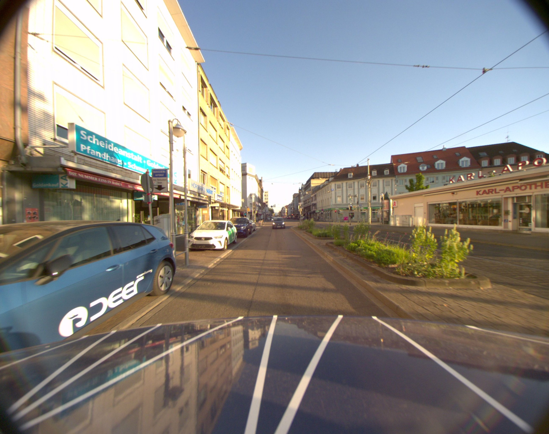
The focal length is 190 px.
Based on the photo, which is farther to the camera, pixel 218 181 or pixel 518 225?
pixel 218 181

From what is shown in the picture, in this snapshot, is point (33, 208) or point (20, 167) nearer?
point (20, 167)

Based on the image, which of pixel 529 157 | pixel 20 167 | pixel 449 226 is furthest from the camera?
pixel 529 157

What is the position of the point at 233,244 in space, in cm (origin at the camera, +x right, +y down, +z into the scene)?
(-255, 149, 1156)

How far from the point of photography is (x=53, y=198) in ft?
21.7

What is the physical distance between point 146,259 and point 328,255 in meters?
5.99

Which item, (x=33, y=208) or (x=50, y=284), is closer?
(x=50, y=284)

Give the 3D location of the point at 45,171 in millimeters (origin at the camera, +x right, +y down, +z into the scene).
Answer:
(-6182, -1283, 5182)

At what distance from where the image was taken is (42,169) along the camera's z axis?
17.0ft

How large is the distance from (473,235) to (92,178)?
858 inches

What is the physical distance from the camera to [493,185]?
546 inches

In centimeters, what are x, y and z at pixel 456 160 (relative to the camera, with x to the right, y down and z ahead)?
(4154, -1353, 4425)

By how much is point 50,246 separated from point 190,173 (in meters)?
16.4

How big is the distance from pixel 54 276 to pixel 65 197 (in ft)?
24.3

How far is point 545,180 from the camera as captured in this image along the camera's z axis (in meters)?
11.1

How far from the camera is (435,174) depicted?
4417 centimetres

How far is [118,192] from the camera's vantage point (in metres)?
9.04

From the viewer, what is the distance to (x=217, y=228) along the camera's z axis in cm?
1164

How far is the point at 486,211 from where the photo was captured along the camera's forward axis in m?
18.4

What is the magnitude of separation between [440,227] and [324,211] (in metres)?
46.0

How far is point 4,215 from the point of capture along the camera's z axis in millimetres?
5161

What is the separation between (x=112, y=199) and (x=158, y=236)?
25.4 feet

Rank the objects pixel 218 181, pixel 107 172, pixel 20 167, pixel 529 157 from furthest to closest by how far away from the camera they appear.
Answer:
pixel 529 157
pixel 218 181
pixel 107 172
pixel 20 167
